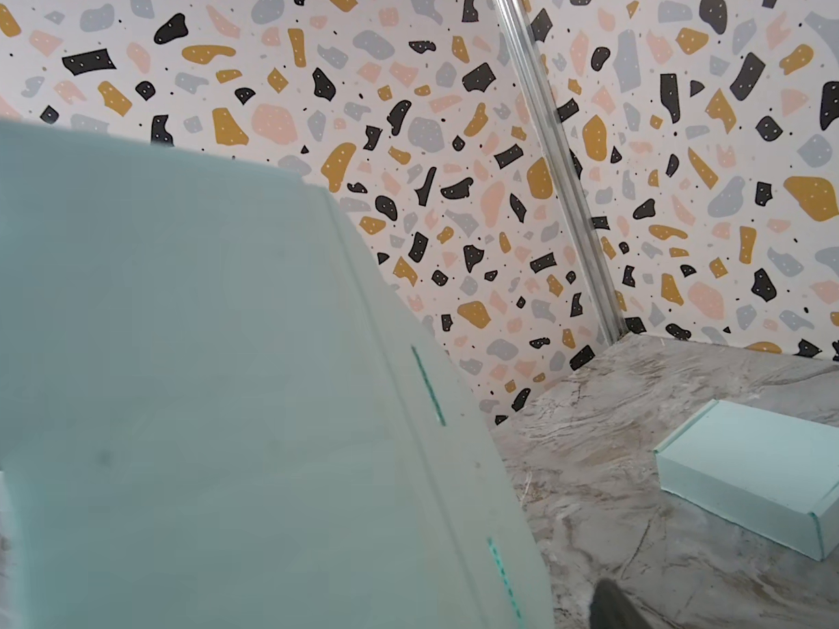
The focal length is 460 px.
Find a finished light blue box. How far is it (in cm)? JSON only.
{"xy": [790, 476], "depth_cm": 38.1}
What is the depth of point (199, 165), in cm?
7.1
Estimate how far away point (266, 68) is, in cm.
65.5
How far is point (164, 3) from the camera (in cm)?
60.7
